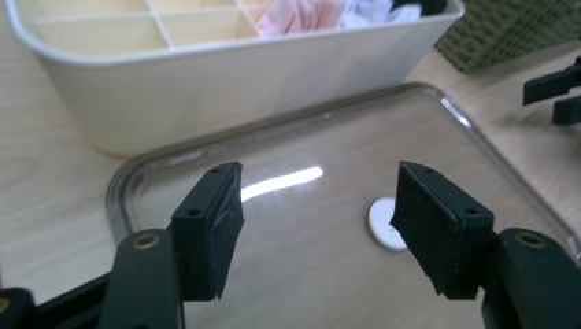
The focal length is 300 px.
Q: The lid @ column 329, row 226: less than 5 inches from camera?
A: No
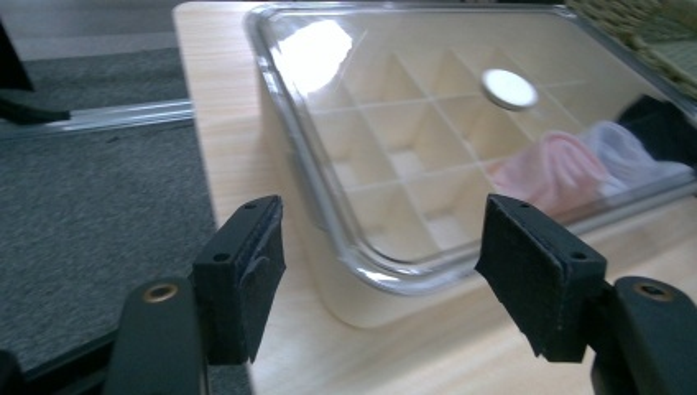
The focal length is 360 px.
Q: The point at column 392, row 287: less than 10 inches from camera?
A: Yes
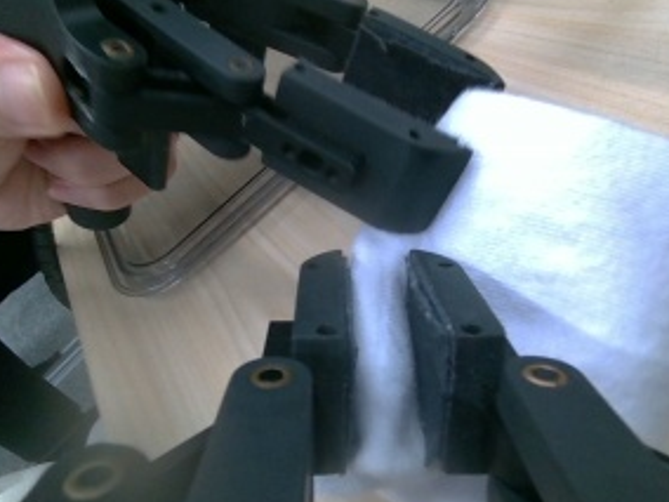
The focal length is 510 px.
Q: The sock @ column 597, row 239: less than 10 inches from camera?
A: Yes
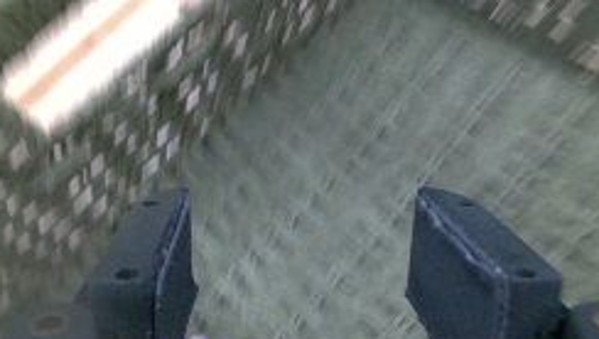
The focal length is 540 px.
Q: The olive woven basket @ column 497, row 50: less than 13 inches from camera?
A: Yes
